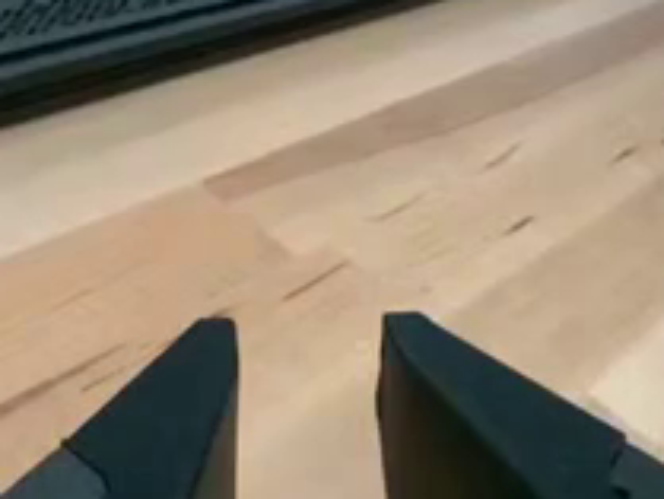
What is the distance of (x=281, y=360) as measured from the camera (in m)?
0.286

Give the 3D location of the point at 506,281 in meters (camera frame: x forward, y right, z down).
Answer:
(0.348, 0.056, 0.010)

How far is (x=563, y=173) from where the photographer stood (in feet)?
1.361

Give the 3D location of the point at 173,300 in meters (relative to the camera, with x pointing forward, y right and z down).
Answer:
(0.292, -0.046, 0.014)

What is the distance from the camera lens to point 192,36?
0.392m

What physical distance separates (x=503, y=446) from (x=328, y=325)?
22.9 cm

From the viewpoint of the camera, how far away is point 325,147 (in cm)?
37.9

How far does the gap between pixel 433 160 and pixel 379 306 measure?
96 mm

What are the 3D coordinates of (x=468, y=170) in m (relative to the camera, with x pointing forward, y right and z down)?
(0.396, 0.050, -0.031)

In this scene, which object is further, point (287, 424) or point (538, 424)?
point (287, 424)

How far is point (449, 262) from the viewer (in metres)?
0.346

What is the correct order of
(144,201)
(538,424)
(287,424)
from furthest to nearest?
(144,201)
(287,424)
(538,424)

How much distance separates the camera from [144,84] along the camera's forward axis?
0.375 meters

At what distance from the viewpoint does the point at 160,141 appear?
352mm

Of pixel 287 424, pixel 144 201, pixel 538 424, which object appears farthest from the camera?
pixel 144 201

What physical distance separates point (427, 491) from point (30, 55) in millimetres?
294

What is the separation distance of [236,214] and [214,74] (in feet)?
0.288

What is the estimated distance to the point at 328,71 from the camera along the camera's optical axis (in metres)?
0.427

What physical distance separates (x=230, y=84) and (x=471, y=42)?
0.465 feet

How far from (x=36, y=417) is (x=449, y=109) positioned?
0.786 feet

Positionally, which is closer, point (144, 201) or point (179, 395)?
point (179, 395)

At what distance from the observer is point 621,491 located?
0.231 feet
